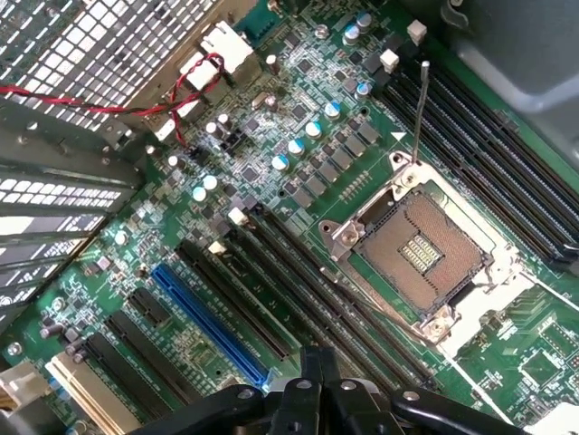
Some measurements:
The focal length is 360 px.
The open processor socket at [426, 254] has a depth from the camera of 20.2 cm.
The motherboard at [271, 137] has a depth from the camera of 20.9 cm.
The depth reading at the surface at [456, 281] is 19.9 cm.
